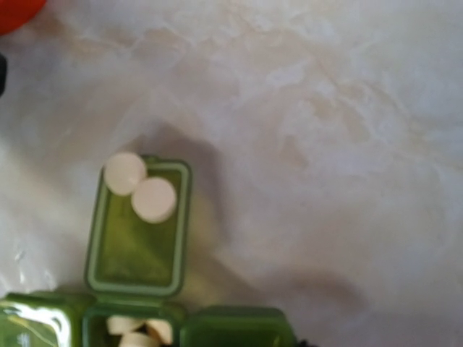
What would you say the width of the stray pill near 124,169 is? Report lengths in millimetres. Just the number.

13

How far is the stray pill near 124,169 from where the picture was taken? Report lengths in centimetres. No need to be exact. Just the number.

10

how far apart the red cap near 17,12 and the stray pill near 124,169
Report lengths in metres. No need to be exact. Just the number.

0.10

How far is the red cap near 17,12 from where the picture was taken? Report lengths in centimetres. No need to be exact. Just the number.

14

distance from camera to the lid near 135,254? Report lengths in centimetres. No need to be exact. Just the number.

10

